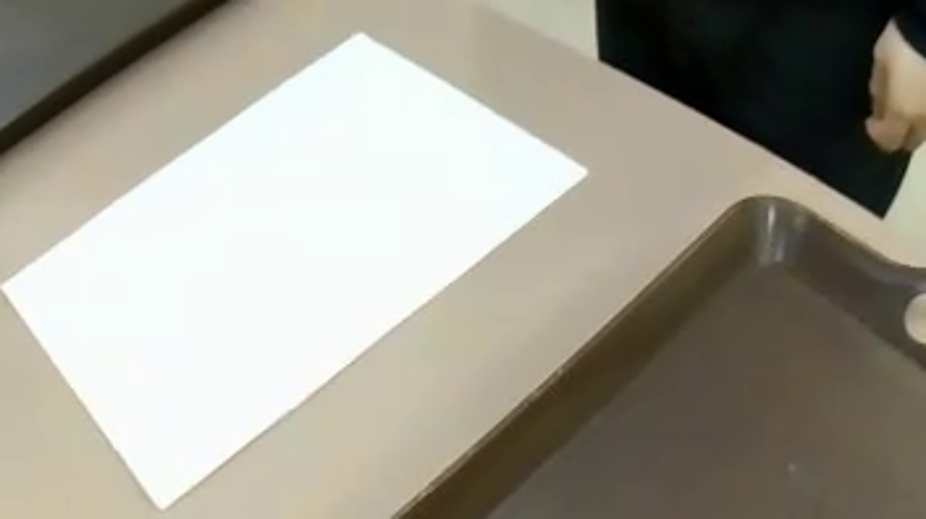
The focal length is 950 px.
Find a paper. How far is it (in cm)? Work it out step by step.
Pixel: (245, 276)
Endpoints: (83, 398), (468, 99)
Size in the image = sqrt((468 - 83)^2 + (398 - 99)^2) = 487 px
Actual size: about 29.6 cm
Depth = focal length * actual size / size in the image = 950 * 29.6 / 487 = 57.7 cm
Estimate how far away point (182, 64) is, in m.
0.679
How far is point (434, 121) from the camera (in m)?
0.576
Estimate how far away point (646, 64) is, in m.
0.841
